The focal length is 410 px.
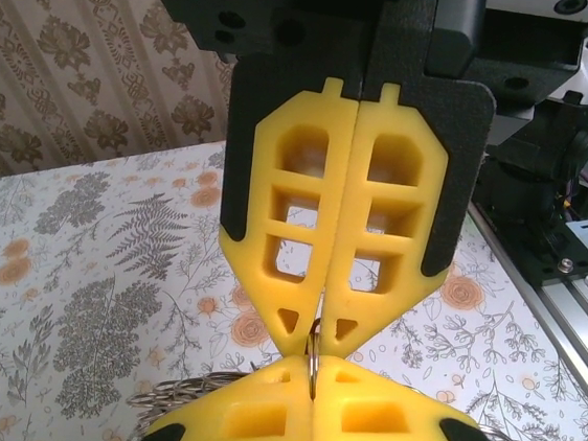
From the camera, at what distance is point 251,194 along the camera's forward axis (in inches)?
3.45

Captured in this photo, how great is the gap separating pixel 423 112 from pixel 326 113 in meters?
0.019

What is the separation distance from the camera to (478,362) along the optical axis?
13.11 inches

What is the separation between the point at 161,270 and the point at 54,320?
115mm

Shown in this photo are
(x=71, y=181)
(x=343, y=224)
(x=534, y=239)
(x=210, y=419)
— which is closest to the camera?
(x=210, y=419)

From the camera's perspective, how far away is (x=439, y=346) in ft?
1.143

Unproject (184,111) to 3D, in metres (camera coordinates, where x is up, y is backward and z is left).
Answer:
(0.175, -0.657, 0.174)

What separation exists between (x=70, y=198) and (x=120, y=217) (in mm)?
105

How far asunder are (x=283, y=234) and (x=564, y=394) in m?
0.331

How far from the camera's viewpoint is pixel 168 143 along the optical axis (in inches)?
27.29

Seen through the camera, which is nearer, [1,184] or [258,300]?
[258,300]

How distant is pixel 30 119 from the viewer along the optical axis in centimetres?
63.8

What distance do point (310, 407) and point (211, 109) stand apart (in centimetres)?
64.1

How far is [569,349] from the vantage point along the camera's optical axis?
0.331 metres

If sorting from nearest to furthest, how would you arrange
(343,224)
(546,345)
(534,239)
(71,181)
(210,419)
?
1. (210,419)
2. (343,224)
3. (546,345)
4. (534,239)
5. (71,181)

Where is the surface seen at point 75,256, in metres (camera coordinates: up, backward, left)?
(-0.043, -0.485, 0.258)

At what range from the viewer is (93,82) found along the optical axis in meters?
0.610

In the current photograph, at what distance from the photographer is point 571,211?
451 millimetres

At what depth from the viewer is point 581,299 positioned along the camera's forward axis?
0.364 meters

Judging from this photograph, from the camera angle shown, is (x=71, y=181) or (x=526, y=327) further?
(x=71, y=181)

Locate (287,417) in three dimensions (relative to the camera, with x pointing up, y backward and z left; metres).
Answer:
(-0.032, -0.066, 0.001)

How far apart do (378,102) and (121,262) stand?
17.68 inches

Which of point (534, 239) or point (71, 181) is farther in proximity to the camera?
point (71, 181)
